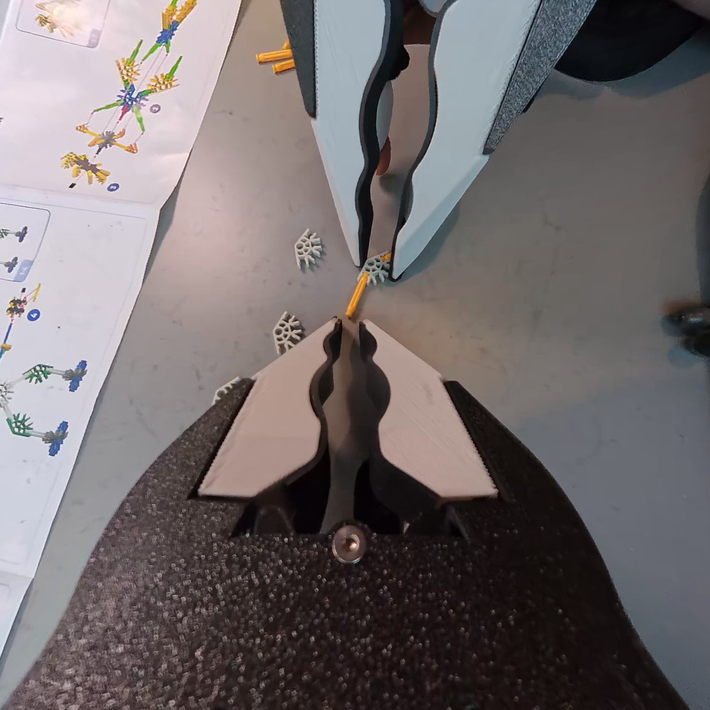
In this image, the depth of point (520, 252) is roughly 6.4 in.
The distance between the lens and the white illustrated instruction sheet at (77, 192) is 7.0 in.
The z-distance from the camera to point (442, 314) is 6.2 in.
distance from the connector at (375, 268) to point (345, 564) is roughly 5.4 in
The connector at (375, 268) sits 6.3 in from the camera.
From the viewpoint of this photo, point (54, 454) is 5.7 in away.
